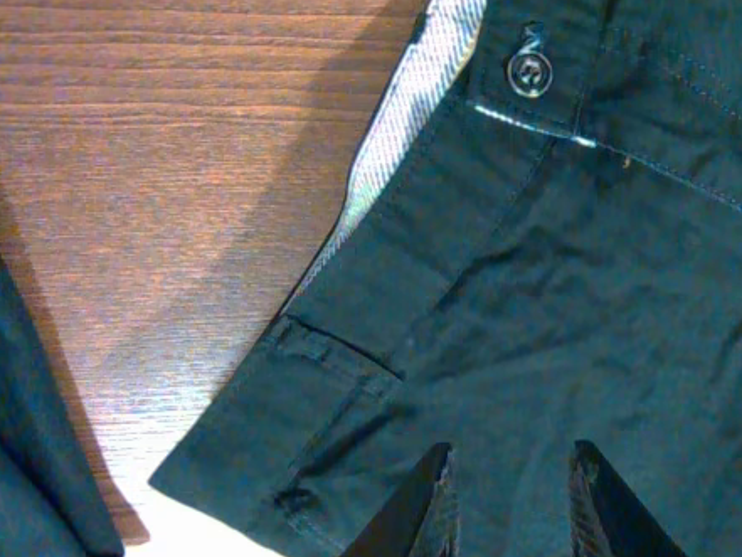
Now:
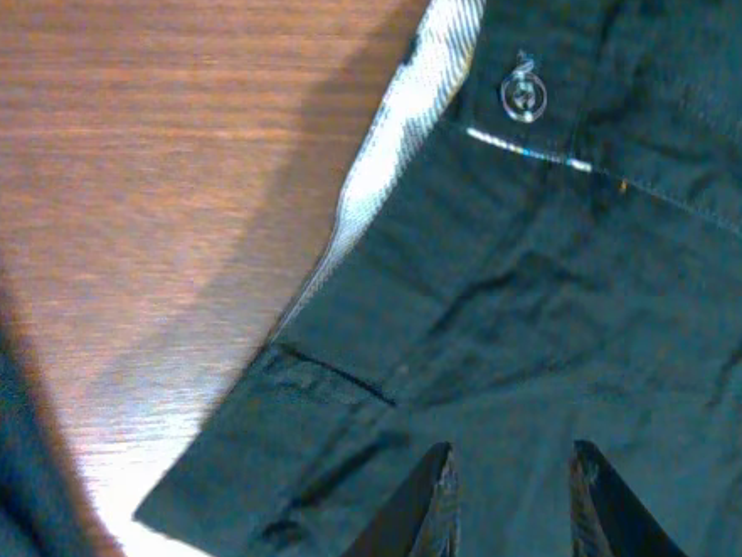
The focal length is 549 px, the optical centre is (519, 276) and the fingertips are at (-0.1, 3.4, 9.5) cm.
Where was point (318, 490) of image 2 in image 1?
[328, 459]
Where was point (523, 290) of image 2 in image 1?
[528, 265]
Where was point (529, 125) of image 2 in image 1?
[534, 101]
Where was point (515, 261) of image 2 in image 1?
[520, 236]
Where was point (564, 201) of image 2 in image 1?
[569, 176]
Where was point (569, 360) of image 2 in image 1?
[573, 335]
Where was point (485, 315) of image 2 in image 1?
[490, 289]
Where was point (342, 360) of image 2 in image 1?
[351, 333]
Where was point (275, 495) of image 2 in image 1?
[285, 464]
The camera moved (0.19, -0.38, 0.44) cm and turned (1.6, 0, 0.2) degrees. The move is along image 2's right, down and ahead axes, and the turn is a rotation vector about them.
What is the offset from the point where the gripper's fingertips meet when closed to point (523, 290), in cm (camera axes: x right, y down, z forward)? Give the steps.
In image 1: (528, 265)
Lens distortion: small
Without the rotation = (528, 265) rotated by (-1.6, 0, -0.2) degrees = (528, 280)
Shift in y = 280 − 290 = -10 px
Pixels from centre = 280 − 276 = 4 px
Depth = (focal length × move down − pixels from centre × move ahead) / shift = (549 × (-0.38) − 4 × 0.44) / (-10) = (-208.62 − 1.76) / (-10) = -210.38 / (-10) = 21.0 cm
Right of the camera = (x − centre x) × depth / focal length = (523 − 519) × 21.0 / 549 = 0.2 cm
Down from the camera = (y − centre y) × depth / focal length = (290 − 276) × 21.0 / 549 = 0.5 cm
Offset = (right, down, depth) − fingertips = (0.2, 0.5, 21.0) − (-0.1, 3.4, 9.5) = (0.3, -2.9, 11.5) cm
Between the fingers? no
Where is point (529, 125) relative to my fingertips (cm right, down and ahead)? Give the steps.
In image 1: (534, 101)
Lens distortion: small
Without the rotation = (534, 101) rotated by (-1.6, 0, -0.2) degrees = (533, 118)
Shift in y = 118 − 125 = -7 px, too small to triangulate
Depth ≈ 18.1 cm
Right of the camera = (x − centre x) × depth / focal length = (529 − 519) × 18.1 / 549 = 0.3 cm
Down from the camera = (y − centre y) × depth / focal length = (125 − 276) × 18.1 / 549 = -5.0 cm
Offset = (right, down, depth) − fingertips = (0.3, -5.0, 18.1) − (-0.1, 3.4, 9.5) = (0.4, -8.4, 8.6) cm
Between the fingers? no
